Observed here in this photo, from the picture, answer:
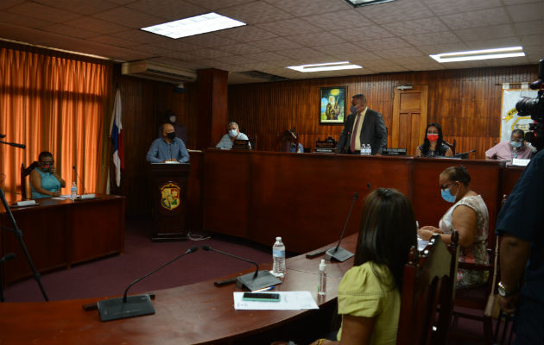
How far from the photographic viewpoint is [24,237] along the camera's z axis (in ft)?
14.2

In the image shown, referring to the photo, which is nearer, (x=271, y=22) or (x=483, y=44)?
(x=271, y=22)

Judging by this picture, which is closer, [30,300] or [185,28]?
[30,300]

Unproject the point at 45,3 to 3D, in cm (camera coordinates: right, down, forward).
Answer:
(-249, -186, 435)

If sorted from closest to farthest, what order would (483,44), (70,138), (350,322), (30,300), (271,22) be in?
1. (350,322)
2. (30,300)
3. (271,22)
4. (483,44)
5. (70,138)

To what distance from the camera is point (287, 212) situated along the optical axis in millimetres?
5289

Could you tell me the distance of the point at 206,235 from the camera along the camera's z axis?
254 inches

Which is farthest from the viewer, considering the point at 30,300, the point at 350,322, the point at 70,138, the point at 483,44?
the point at 70,138

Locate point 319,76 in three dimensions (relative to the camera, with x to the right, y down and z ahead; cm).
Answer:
(109, -219, 900)

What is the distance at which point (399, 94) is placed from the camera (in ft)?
27.0

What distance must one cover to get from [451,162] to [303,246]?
2084 millimetres

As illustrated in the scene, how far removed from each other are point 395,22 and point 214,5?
214 cm

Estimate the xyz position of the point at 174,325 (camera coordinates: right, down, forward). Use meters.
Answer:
(-0.41, 0.65, 1.69)

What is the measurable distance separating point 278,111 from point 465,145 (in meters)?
4.36

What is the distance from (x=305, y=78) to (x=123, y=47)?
4.39 metres

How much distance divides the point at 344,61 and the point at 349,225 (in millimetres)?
3711

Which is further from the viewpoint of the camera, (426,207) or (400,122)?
(400,122)

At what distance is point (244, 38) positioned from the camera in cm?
562

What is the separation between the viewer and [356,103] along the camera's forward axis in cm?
541

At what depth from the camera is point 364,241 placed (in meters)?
1.52

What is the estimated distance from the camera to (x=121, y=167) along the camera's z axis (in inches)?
299

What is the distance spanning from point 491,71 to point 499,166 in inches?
170

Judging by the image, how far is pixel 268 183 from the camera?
18.0 ft
